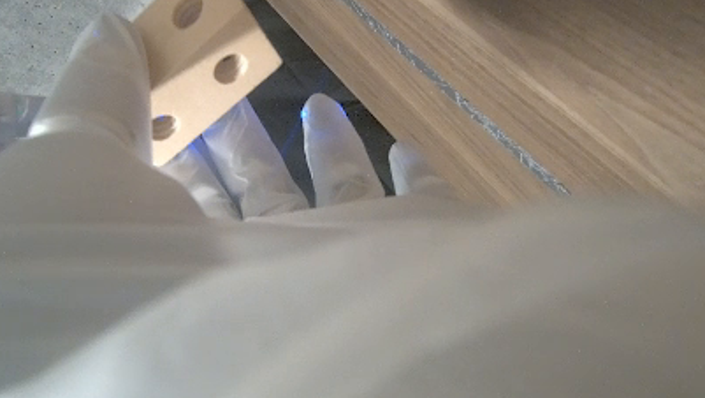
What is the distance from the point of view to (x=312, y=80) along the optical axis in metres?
0.64

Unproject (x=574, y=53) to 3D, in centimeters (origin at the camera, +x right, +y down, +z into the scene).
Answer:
(8.9, -5.6, 18.2)

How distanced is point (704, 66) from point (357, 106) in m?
0.50

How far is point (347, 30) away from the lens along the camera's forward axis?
1.342ft

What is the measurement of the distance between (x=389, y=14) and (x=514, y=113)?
112 millimetres

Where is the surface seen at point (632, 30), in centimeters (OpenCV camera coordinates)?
(9.3, -5.3, 15.3)

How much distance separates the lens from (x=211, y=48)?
123 mm

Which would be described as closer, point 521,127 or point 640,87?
point 640,87

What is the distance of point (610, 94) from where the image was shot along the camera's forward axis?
7.23 inches

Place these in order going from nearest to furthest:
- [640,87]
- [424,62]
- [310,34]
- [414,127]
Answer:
[640,87] < [424,62] < [414,127] < [310,34]

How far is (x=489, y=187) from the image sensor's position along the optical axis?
1.277 feet

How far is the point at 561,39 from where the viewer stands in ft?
0.60

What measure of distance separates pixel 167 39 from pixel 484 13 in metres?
0.16

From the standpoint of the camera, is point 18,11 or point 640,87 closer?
point 640,87

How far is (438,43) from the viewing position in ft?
0.89

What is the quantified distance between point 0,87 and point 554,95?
0.91 metres

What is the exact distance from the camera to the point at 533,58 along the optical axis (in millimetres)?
205

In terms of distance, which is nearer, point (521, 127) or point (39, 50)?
point (521, 127)

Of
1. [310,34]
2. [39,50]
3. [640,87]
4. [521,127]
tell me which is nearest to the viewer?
[640,87]

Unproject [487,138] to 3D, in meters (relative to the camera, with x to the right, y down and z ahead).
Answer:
(0.096, -0.042, 0.315)

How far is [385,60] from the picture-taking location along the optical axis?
0.38m

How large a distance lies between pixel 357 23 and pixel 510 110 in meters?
0.17

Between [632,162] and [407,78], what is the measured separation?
7.78 inches
